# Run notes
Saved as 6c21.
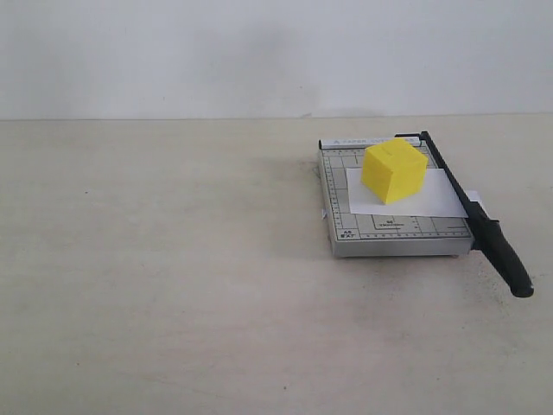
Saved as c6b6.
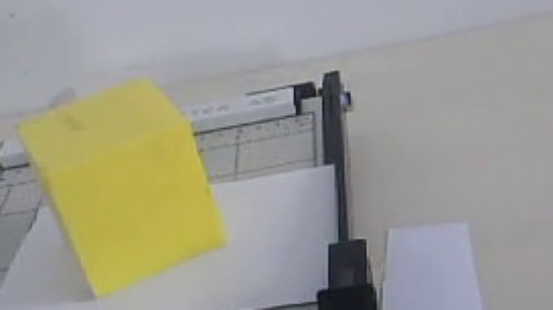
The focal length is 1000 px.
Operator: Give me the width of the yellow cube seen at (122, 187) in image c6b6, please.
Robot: 61 mm
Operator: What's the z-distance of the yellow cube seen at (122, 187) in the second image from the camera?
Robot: 395 mm
